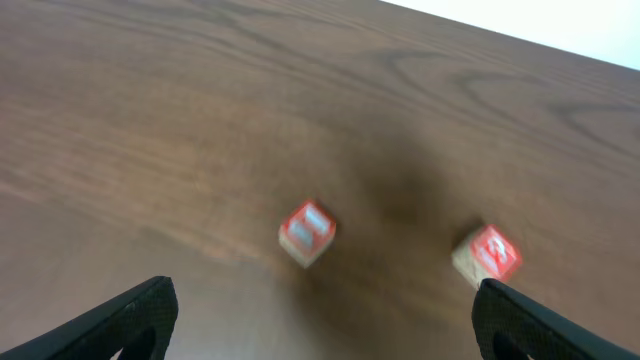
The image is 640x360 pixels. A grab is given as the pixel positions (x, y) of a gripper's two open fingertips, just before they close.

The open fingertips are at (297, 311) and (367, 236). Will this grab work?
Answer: No

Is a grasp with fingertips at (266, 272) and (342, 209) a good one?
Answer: Yes

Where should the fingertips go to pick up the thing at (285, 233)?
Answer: [[281, 215], [331, 263]]

